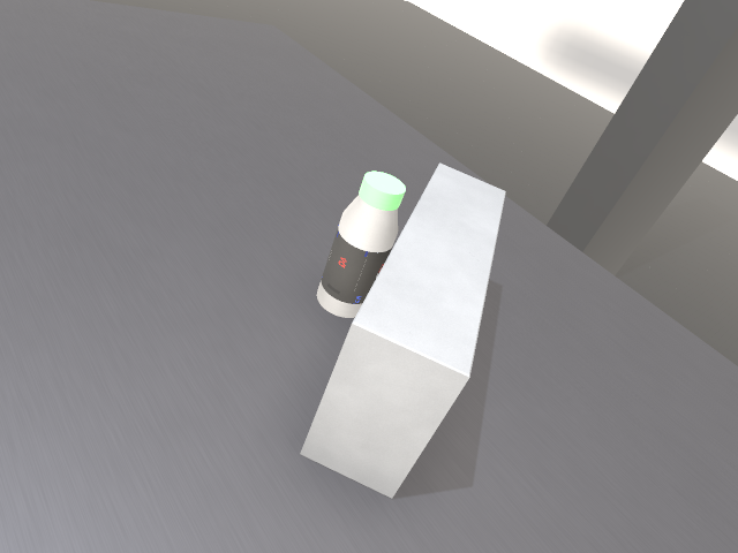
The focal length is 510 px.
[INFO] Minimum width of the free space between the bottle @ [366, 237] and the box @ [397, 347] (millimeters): 5
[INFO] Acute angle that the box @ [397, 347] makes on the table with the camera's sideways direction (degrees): 72
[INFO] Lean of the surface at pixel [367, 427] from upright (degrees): 0
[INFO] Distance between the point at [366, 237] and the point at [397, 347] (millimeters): 136
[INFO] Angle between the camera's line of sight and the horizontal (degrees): 35
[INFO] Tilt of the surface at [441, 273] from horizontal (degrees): 0
